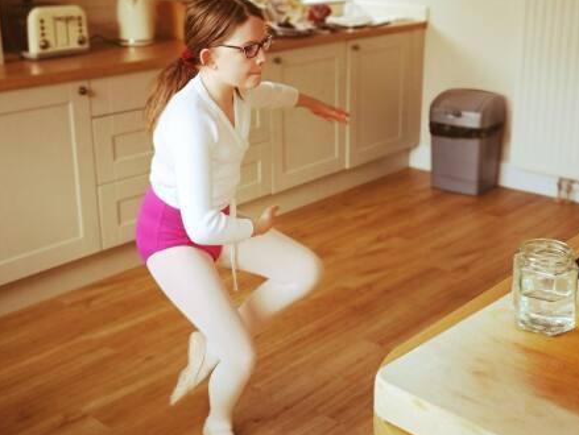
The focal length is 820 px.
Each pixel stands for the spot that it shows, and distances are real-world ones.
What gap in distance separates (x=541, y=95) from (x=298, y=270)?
2474mm

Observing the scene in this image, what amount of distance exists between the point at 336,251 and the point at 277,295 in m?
1.47

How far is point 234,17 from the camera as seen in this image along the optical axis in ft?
6.16

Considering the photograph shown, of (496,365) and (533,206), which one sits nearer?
(496,365)

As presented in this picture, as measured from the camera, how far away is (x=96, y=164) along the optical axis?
10.4 ft

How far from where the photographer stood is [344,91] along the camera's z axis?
4.26 meters

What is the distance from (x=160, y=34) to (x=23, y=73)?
44.4 inches

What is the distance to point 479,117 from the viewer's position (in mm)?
4225

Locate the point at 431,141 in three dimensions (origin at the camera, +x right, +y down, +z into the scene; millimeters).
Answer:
(790, -420, 4471)

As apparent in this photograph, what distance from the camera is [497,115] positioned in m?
4.34

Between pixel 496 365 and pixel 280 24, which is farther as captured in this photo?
pixel 280 24

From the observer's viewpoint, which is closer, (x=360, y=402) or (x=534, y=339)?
(x=534, y=339)

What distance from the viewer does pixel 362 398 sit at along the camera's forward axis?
2529mm

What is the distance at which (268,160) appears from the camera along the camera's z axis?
3.95 meters

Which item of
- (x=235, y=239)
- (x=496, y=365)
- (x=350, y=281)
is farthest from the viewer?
(x=350, y=281)

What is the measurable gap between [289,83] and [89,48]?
95 cm

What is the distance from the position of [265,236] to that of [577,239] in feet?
3.05

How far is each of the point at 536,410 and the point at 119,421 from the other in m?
1.72

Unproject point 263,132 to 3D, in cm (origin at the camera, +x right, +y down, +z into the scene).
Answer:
(-12, -41, 388)

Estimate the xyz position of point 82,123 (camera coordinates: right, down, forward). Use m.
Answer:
(-0.77, -0.35, 3.07)

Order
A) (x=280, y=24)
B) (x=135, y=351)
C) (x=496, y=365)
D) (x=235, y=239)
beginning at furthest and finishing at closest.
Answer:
(x=280, y=24)
(x=135, y=351)
(x=235, y=239)
(x=496, y=365)

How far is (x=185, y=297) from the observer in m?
2.04

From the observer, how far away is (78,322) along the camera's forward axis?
307 centimetres
